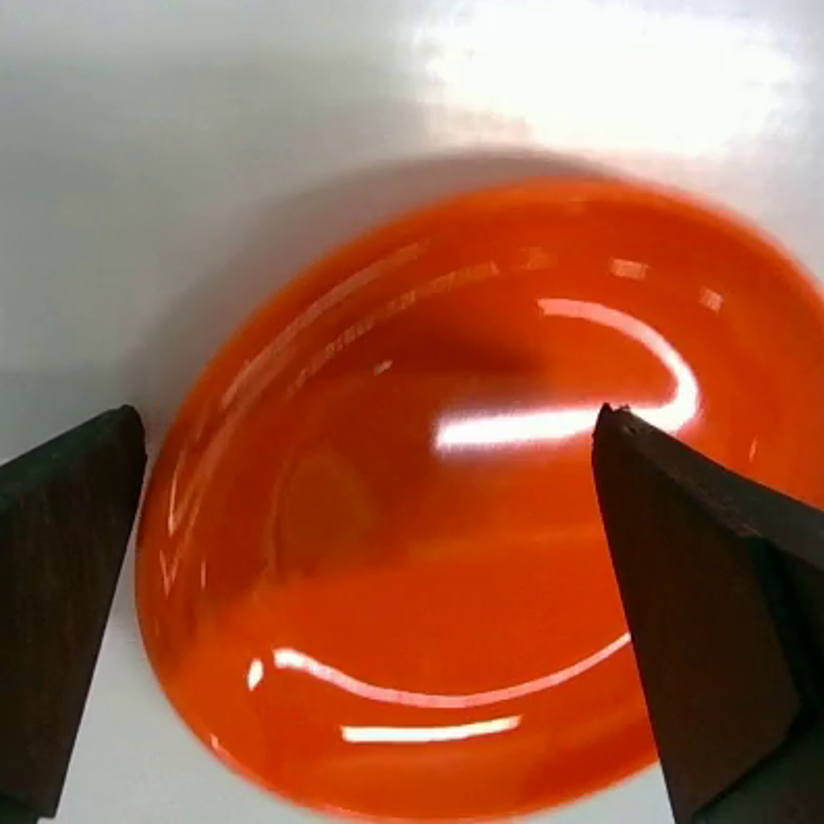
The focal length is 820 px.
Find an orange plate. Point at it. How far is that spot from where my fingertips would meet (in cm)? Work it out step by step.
Where the fingertips would meet: pixel (363, 428), depth: about 14.9 cm
Orange plate: pixel (380, 615), depth: about 17.0 cm
Forward = object depth - fingertip depth = 17.0 - 14.9 = 2.1 cm
Right of the fingertips: about 0.3 cm
Down from the fingertips: about 4.2 cm
Straight-line distance = sqrt(forward^2 + right^2 + down^2) = sqrt(2.1^2 + 0.3^2 + 4.2^2) = 4.7 cm
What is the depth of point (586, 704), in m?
0.189
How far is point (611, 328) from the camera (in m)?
0.158
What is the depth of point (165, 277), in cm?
14.2
